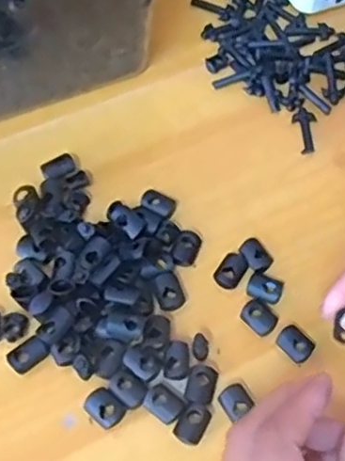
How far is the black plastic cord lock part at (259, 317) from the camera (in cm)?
37.2
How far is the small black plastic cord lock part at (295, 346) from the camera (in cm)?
36.8
